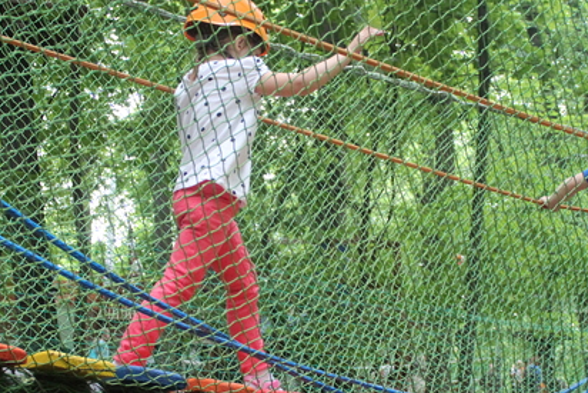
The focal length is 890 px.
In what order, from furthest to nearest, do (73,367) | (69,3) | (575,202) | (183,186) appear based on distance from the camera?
1. (575,202)
2. (69,3)
3. (183,186)
4. (73,367)

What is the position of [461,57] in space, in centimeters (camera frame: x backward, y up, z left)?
(-368, 57, -69)

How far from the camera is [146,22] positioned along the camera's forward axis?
2.63 m

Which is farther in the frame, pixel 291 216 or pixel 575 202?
pixel 575 202

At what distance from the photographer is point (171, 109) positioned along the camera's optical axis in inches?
104

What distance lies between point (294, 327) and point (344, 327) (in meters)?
0.16

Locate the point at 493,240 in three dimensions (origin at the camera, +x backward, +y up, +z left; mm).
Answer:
(-2929, -147, -659)

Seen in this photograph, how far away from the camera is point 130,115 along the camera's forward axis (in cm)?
273

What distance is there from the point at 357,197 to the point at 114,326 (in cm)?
94

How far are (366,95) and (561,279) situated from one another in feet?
3.02

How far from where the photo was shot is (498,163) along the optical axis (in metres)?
2.99

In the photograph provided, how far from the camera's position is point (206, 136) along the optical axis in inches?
87.1

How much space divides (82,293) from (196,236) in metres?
0.30

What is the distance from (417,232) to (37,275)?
4.06 feet

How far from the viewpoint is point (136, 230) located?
2682 millimetres

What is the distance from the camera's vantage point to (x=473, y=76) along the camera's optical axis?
3547 millimetres

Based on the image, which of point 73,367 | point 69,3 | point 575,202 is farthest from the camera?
point 575,202

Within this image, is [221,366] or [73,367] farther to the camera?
[221,366]

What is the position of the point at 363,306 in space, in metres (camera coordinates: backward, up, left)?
(-2.66, -0.33, -0.21)

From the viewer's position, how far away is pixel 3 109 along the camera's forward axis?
2959 mm

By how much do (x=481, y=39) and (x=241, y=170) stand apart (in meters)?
1.37

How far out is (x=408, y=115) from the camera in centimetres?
292

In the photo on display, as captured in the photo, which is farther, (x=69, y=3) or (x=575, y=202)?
(x=575, y=202)
